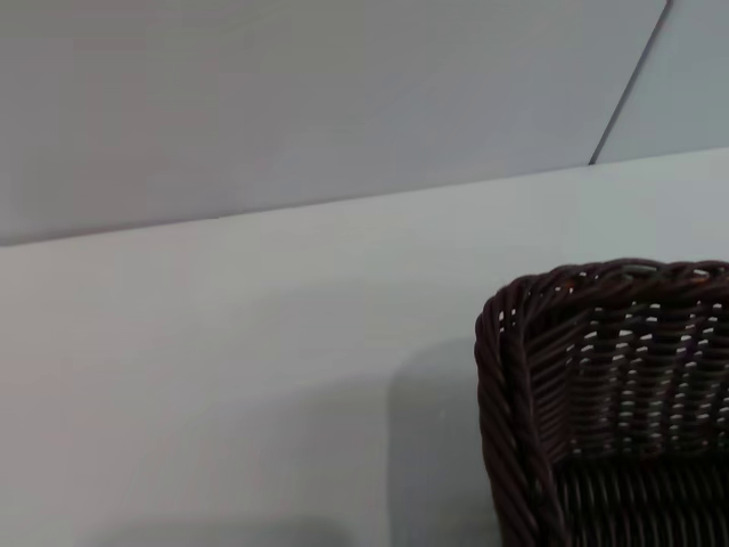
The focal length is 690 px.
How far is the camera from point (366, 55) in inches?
15.52

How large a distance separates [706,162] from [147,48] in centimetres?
41.0

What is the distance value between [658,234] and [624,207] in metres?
0.030

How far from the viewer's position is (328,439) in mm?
378

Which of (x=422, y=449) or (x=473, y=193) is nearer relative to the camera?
(x=422, y=449)

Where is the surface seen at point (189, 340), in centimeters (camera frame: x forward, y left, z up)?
(40.4, 9.7, -3.7)

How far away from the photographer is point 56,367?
398mm

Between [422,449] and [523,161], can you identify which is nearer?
[422,449]

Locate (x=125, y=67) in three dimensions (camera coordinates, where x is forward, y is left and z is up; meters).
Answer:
(0.369, 0.122, 0.110)

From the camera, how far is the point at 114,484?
14.00 inches

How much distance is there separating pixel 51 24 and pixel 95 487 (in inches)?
9.02

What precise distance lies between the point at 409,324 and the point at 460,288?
1.76 inches

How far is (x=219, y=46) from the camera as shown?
36.9cm

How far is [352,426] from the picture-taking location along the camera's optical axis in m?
0.383

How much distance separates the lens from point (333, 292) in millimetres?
434

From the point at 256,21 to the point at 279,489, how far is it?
0.794 feet

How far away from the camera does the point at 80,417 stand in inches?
14.91

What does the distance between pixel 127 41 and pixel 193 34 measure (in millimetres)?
33

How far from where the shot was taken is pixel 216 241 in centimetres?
46.1

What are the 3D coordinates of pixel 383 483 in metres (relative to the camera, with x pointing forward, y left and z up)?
(0.364, -0.014, -0.108)
